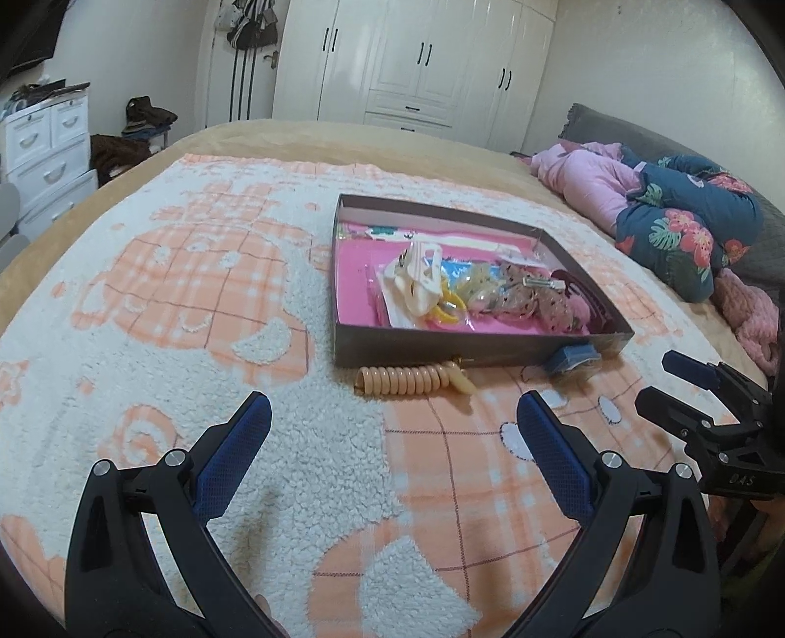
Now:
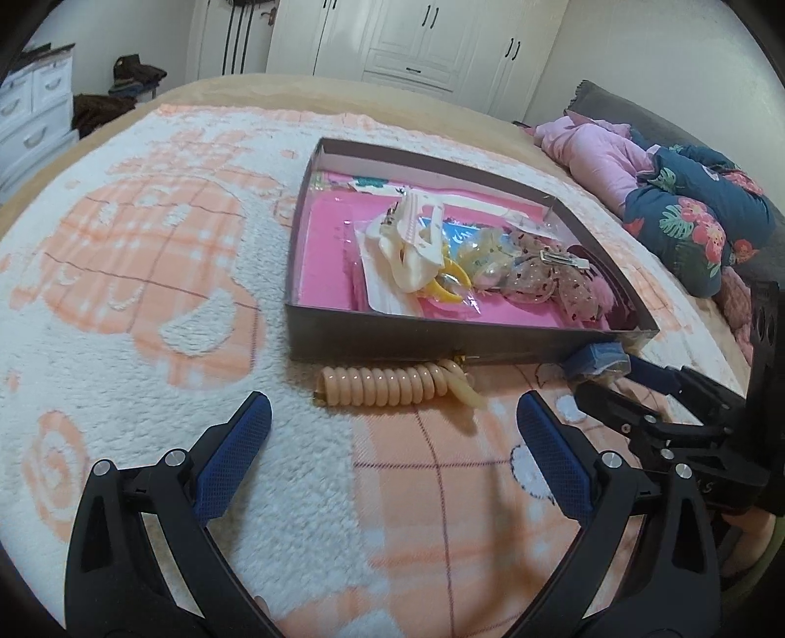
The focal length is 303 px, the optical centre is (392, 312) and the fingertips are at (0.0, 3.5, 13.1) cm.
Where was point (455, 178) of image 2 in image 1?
[453, 222]
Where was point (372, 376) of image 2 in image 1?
[395, 372]
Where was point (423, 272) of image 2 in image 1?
[428, 301]
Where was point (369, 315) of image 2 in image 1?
[392, 329]
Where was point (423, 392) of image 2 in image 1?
[431, 384]
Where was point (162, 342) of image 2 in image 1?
[234, 355]
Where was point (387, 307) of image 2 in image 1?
[403, 326]
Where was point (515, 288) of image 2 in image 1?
[503, 309]
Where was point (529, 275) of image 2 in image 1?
[514, 298]
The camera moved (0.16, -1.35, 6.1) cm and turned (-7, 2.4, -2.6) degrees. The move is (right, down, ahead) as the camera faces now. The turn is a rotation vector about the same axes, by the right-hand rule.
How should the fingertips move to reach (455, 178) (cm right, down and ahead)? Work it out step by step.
Match in image 1: (453, 222)
Lens distortion: small
Corrected for the turn = (453, 222) rotated by (7, -2.4, 2.6) degrees = (447, 184)
Shift in x = 447 - 455 = -8 px, too small to triangulate
Depth by eye ≈ 31.0 cm
Right of the camera ≈ 7.1 cm
Down from the camera ≈ -14.9 cm
Offset = (right, down, depth) - fingertips = (7.1, -14.9, 31.0) - (0.0, 3.5, 13.1) = (7.1, -18.4, 17.9) cm
Would closing now pinch that exact spot? no
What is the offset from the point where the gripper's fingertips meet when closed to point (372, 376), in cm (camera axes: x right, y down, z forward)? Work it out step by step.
Match in image 1: (395, 372)
Lens distortion: small
Corrected for the turn = (395, 372) rotated by (7, -2.4, 2.6) degrees = (380, 334)
Shift in y = 334 - 376 = -42 px
Pixels from centre = 334 - 312 = 22 px
Depth = (focal length · move down - pixels from centre · move ahead) / shift = (303 · (-1.35) - 22 · 6.1) / (-42) = (-409.05 - 134.2) / (-42) = -543.25 / (-42) = 12.9 cm
Right of the camera = (x - centre x) · depth / focal length = (372 - 392) · 12.9 / 303 = -0.9 cm
Down from the camera = (y - centre y) · depth / focal length = (376 - 312) · 12.9 / 303 = 2.7 cm
Offset = (right, down, depth) - fingertips = (-0.9, 2.7, 12.9) - (0.0, 3.5, 13.1) = (-0.9, -0.8, -0.2) cm
Would closing now pinch that exact spot? yes
